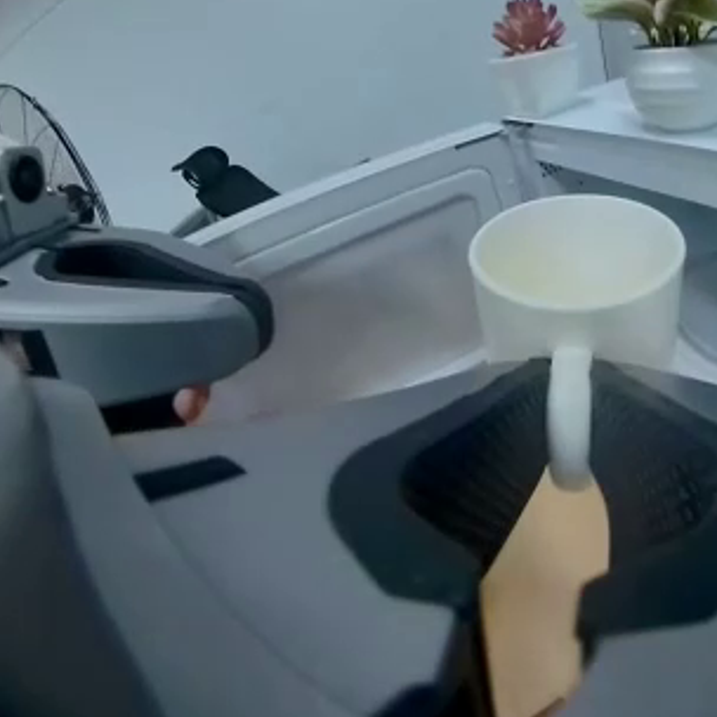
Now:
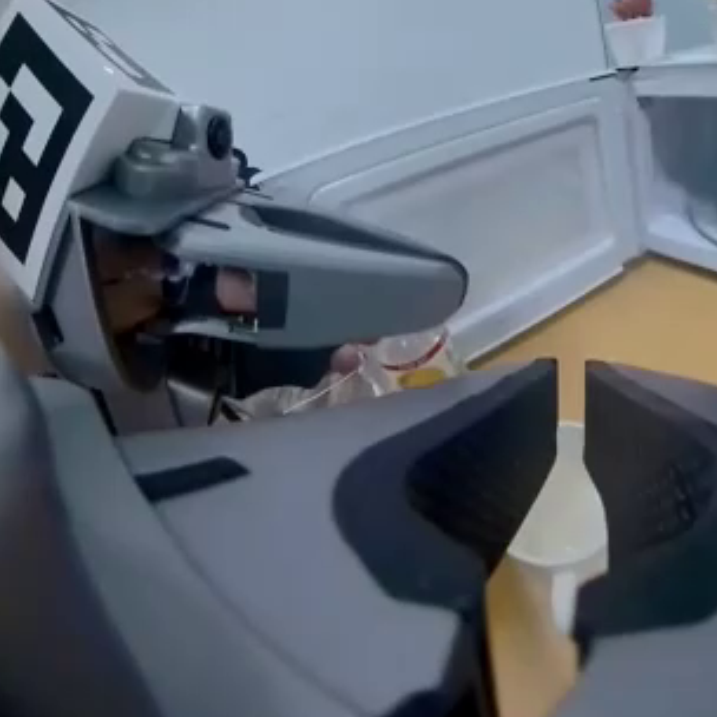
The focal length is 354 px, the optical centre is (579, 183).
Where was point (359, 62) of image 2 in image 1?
[339, 58]
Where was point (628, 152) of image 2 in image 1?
hidden
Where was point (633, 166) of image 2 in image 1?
hidden
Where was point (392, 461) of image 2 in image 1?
on the gripper
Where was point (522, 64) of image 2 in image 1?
hidden
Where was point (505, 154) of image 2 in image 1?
[343, 256]
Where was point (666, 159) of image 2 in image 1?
hidden
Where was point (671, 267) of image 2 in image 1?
hidden
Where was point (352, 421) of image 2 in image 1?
on the gripper
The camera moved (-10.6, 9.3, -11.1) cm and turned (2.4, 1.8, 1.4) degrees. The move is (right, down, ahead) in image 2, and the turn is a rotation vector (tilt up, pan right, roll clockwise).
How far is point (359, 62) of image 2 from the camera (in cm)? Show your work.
Same point in image 1: (339, 58)
Lens distortion: too large to triangulate
Depth by eye ≈ 153.4 cm
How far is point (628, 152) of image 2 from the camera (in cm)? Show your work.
Same point in image 1: hidden, so can't triangulate
Depth by eye ≈ 41.2 cm
